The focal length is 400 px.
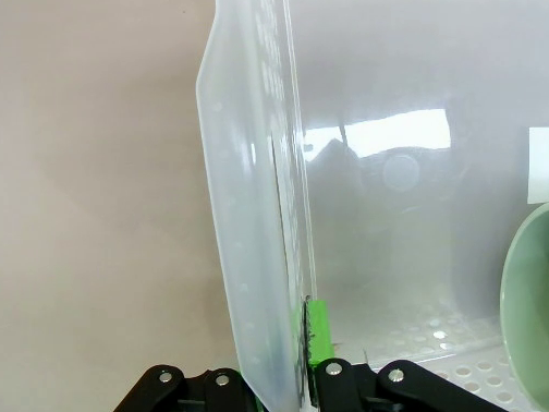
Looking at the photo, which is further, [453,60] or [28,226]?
[28,226]

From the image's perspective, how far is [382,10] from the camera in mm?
145

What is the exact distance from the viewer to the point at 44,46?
0.520ft

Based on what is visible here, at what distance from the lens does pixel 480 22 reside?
0.142 metres

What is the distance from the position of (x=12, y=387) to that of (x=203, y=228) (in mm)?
210

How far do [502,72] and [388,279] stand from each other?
0.108 meters

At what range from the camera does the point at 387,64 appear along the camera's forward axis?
151mm

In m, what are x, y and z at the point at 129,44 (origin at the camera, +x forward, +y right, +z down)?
(0.156, -0.064, -0.071)

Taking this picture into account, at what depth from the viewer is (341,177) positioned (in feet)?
0.543

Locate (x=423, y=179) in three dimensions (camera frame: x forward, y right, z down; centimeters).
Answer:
(16.3, 6.5, -1.2)

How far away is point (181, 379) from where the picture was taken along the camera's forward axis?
0.314 feet

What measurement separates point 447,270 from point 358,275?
4.3 cm

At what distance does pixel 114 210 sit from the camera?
0.583ft

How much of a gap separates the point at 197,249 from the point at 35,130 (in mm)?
102

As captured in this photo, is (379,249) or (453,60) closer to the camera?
(453,60)

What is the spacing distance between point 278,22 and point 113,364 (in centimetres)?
19.9

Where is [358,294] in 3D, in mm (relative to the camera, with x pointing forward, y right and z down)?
(179, 39, 42)

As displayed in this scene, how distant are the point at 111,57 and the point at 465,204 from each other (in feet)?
0.567

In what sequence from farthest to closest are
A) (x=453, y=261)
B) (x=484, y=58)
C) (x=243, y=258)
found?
(x=453, y=261) → (x=484, y=58) → (x=243, y=258)

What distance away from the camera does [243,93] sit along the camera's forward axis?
7.8 centimetres

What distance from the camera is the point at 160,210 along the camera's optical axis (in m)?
0.175

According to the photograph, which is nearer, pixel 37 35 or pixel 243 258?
pixel 243 258

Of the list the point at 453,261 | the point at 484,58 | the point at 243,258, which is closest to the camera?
the point at 243,258
